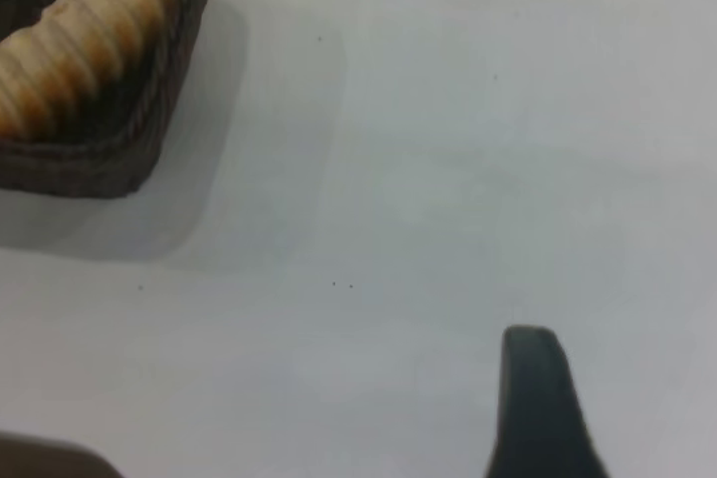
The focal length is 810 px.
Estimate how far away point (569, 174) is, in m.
0.497
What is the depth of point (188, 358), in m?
0.433
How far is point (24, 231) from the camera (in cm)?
46.8
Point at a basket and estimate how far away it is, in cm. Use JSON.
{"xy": [118, 156], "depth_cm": 38.1}
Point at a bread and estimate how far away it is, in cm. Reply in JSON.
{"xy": [64, 50], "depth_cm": 44.7}
